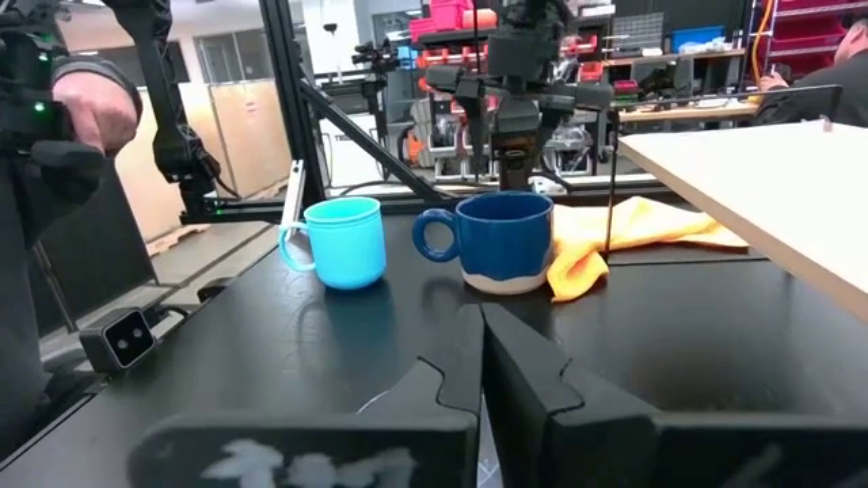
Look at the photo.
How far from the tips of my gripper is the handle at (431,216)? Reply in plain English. 41.0 centimeters, roughly.
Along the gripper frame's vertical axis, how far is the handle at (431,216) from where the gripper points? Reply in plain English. For the arm to point straight at the handle at (431,216), its up/down shift in the gripper's own frame is 9.4 centimeters down.
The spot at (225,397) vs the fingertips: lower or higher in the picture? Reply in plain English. In the picture, the spot at (225,397) appears lower than the fingertips.
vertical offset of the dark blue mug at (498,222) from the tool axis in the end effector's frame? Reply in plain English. The up/down move of the end effector in its own frame that lines it up with the dark blue mug at (498,222) is 7.8 centimeters down.
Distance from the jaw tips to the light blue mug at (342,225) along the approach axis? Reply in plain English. Roughly 35.6 centimeters.
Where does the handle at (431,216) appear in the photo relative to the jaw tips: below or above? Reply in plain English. In the photo, the handle at (431,216) is above the jaw tips.
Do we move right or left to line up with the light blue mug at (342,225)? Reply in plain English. From what I can see, left.
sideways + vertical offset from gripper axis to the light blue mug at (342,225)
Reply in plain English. Move 11.3 centimeters to the left and 9.2 centimeters down.
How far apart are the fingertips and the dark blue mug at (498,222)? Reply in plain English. 33.4 centimeters, roughly.
